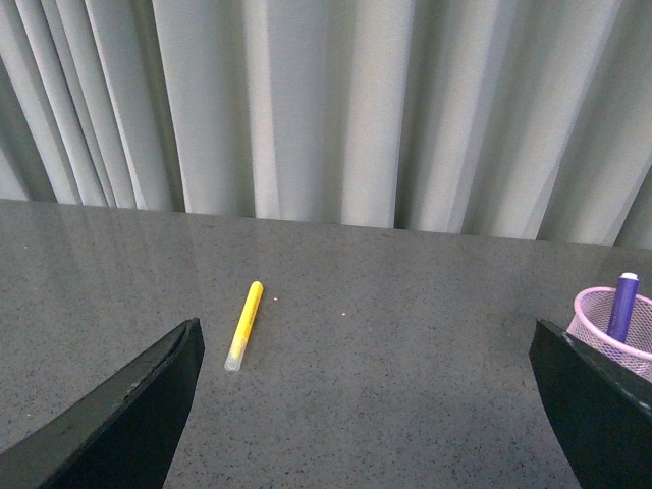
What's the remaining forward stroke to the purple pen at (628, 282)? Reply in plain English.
22.8 cm more.
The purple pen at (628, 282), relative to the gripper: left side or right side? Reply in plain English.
Easy: right.
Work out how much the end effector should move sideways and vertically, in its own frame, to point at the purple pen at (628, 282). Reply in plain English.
Move 26.9 cm to the right and 14.1 cm down.
